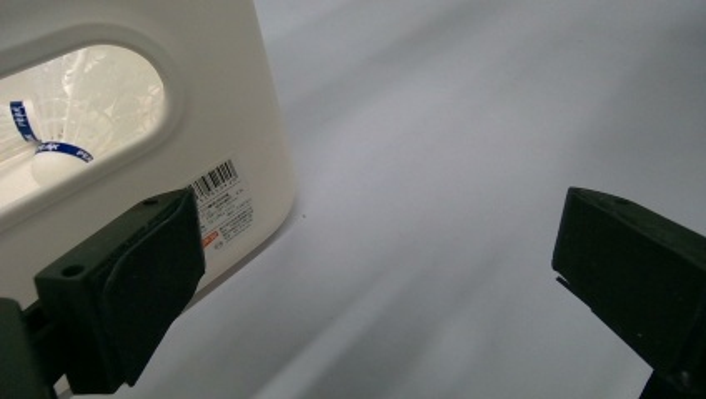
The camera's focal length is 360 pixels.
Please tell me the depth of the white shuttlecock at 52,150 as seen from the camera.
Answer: 22.7 cm
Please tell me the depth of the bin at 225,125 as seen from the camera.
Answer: 11.7 cm
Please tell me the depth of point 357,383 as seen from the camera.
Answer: 13.1 cm
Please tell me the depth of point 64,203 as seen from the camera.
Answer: 9.2 cm
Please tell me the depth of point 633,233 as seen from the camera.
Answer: 6.8 cm
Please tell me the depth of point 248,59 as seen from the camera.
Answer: 11.5 cm
